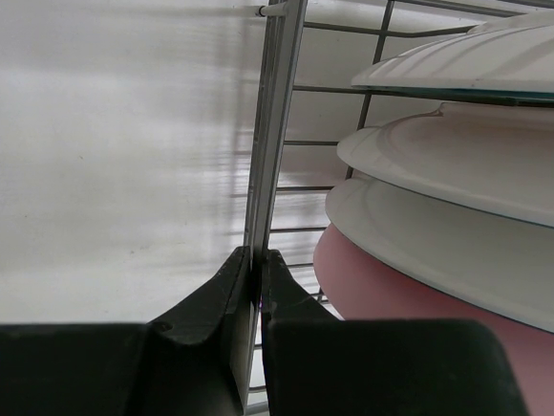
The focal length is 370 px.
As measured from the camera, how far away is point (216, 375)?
0.188 ft

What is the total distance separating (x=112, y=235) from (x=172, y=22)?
12.9 cm

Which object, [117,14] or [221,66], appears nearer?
[117,14]

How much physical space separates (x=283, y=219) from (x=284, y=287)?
169mm

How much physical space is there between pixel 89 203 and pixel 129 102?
0.213ft

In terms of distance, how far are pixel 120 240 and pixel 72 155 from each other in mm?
61

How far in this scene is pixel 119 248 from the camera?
236 millimetres

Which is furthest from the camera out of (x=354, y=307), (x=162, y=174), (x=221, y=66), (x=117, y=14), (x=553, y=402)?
(x=162, y=174)

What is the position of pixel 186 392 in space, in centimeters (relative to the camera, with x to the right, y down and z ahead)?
(-1.2, 2.5, 5.1)

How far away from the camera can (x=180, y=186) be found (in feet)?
0.741

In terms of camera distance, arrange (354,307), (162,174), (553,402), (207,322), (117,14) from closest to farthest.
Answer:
(207,322) < (553,402) < (354,307) < (117,14) < (162,174)

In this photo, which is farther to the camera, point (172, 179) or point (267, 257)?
point (172, 179)

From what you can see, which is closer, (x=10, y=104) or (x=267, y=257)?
(x=267, y=257)

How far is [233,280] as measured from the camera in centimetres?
10.6

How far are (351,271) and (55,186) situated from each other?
0.166 m

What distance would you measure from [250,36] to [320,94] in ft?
0.183

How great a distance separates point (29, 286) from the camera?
0.231m

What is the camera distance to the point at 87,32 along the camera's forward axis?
0.562 feet

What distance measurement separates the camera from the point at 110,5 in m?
0.168

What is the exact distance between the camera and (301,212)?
0.884ft

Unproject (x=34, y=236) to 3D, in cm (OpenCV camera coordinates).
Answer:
(-14.2, 1.7, 21.5)

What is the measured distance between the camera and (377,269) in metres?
0.139

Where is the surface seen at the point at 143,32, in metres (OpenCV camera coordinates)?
(-0.064, -0.084, 0.178)
